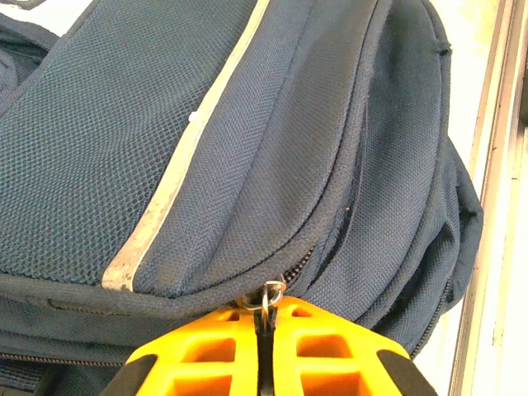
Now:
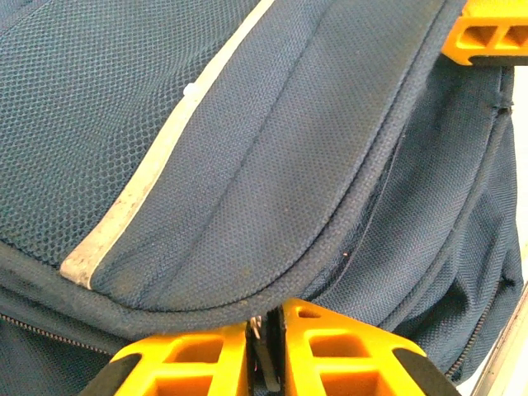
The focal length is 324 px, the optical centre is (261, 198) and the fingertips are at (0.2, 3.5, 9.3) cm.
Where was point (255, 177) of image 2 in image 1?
[266, 171]
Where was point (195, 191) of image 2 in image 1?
[218, 188]
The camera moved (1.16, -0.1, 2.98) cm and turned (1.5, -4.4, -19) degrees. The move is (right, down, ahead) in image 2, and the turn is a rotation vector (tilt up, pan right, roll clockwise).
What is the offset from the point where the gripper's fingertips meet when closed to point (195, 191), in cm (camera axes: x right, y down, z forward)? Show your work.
Same point in image 1: (218, 188)
Lens distortion: small
With the camera's turn undone = (218, 188) rotated by (-1.5, 4.4, 19) degrees = (247, 187)
Shift in x = 247 − 195 = 52 px
Pixels from centre = 247 − 261 = -14 px
Depth = (focal length × move right − pixels from centre × move ahead) ÷ shift = (324 × 1.16 − (-14) × 2.98) ÷ 52 = (375.84 − (-41.72)) ÷ 52 = 417.56 ÷ 52 = 8.0 cm
Right of the camera = (x − centre x) × depth ÷ focal length = (195 − 261) × 8.0 ÷ 324 = -1.6 cm
Down from the camera = (y − centre y) × depth ÷ focal length = (191 − 198) × 8.0 ÷ 324 = -0.2 cm
From the fingertips = (right, down, depth) − fingertips = (-1.6, -0.2, 8.0) − (0.2, 3.5, 9.3) = (-1.8, -3.7, -1.3) cm
Is that point where the fingertips would close? no
